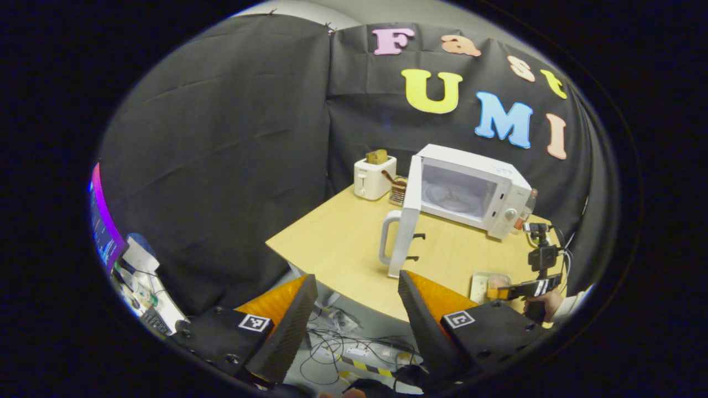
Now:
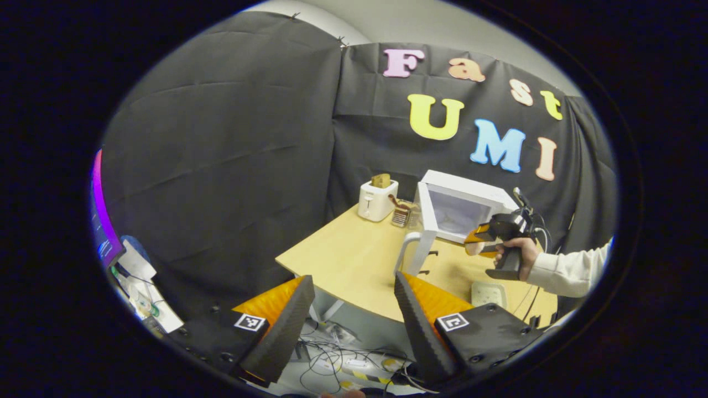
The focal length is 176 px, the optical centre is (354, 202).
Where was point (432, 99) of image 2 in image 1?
[428, 73]
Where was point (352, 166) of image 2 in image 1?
[350, 144]
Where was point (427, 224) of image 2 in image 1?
[408, 200]
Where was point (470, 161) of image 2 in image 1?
[475, 135]
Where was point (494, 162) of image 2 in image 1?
[502, 137]
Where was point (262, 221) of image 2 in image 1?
[260, 207]
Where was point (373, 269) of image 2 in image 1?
[362, 252]
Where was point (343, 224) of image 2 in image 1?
[337, 204]
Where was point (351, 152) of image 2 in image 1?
[349, 131]
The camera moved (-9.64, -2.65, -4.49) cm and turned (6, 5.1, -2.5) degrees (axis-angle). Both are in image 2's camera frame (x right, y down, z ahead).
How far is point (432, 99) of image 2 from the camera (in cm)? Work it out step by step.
Same point in image 1: (428, 73)
Lens distortion: too large to triangulate
Depth by eye ≈ 87.8 cm
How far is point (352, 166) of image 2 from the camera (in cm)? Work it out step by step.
Same point in image 1: (350, 144)
Lens distortion: too large to triangulate
Depth by eye ≈ 125.5 cm
